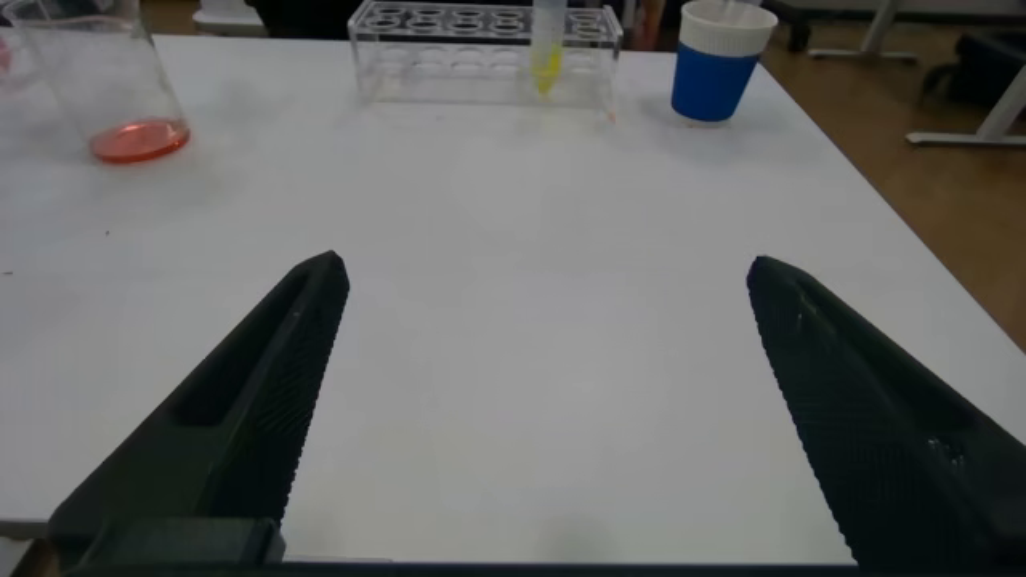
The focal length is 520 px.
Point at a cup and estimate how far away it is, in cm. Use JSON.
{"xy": [725, 26], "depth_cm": 41.3}
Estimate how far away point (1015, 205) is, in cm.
171.9
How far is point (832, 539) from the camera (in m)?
0.219
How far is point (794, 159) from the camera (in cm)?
44.2
